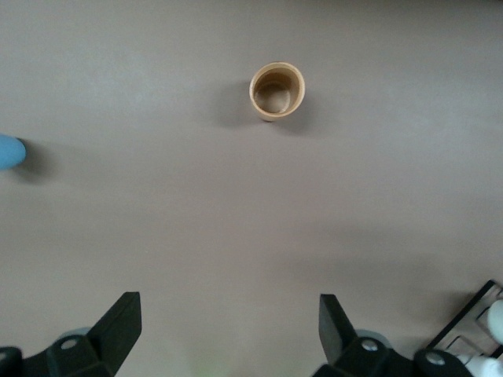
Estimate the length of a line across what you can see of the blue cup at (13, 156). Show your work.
True span ≈ 5.6 cm
Opposite edges: (13, 137), (13, 167)
Apparent span = 167 − 137 = 30 px
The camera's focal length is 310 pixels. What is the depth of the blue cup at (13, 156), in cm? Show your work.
Depth = focal length × true span / apparent span = 310 × 5.6 / 30 = 57.9 cm
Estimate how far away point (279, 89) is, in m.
0.562
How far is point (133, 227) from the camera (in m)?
0.614
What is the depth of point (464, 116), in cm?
58.6
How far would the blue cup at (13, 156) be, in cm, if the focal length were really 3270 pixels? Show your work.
Depth = focal length × true span / apparent span = 3270 × 5.6 / 30 = 610.4 cm
